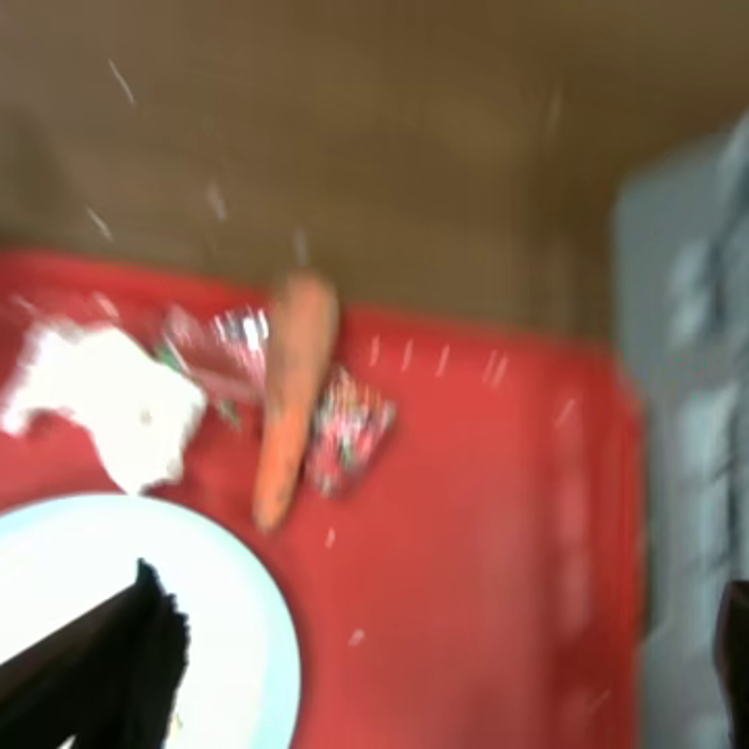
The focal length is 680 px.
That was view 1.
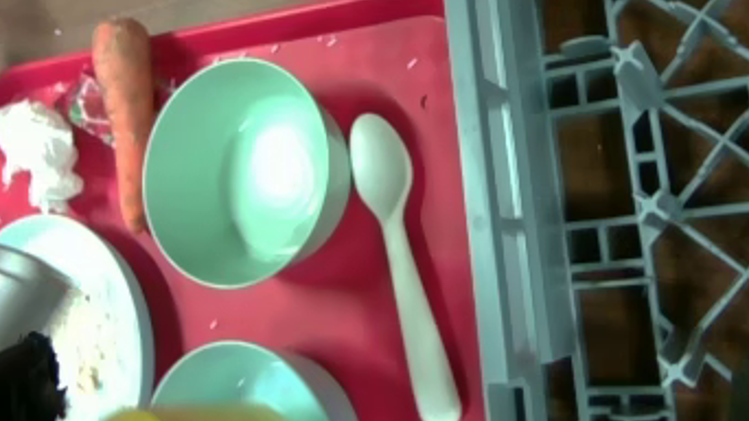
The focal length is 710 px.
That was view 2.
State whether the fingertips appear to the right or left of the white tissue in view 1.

Right

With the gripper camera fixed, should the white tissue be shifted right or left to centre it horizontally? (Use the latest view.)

Right

